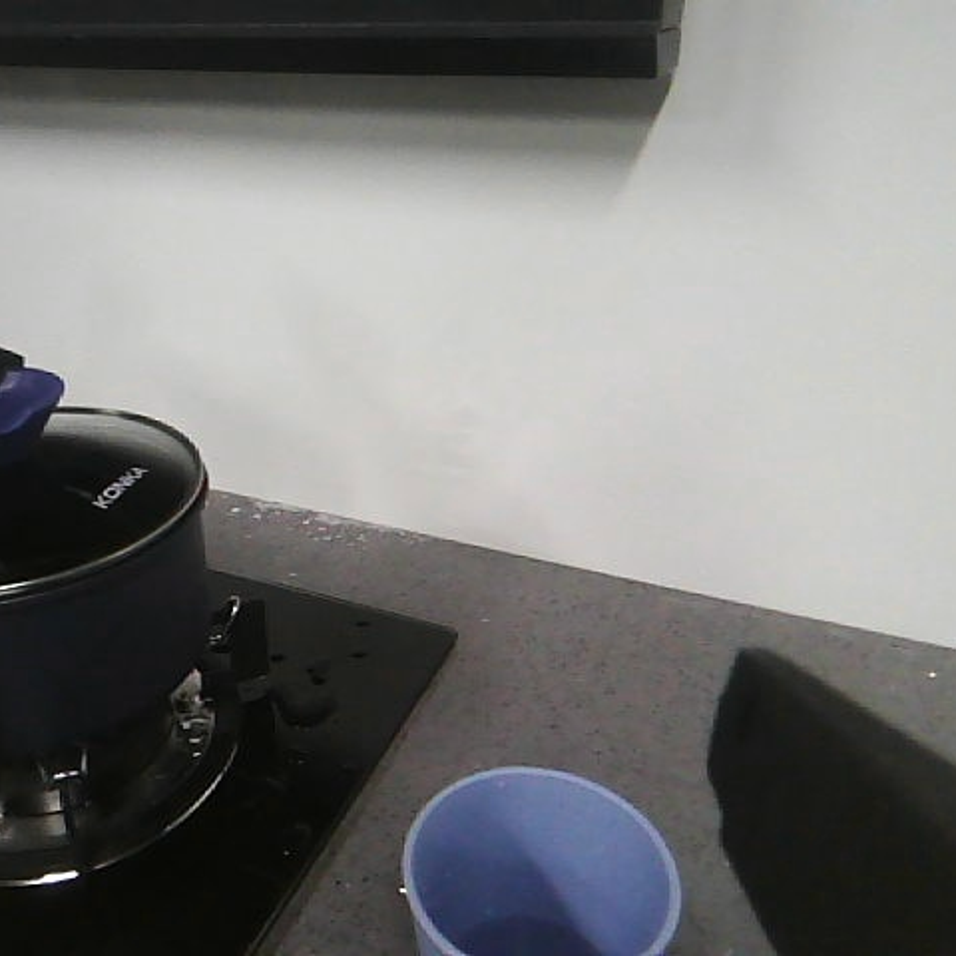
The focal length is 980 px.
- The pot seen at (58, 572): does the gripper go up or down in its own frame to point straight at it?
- down
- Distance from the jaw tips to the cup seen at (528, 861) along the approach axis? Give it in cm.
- 17.7 centimetres
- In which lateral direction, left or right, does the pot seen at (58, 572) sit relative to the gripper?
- left
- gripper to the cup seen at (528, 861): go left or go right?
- right
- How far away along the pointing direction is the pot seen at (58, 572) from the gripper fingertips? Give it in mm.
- 238 millimetres
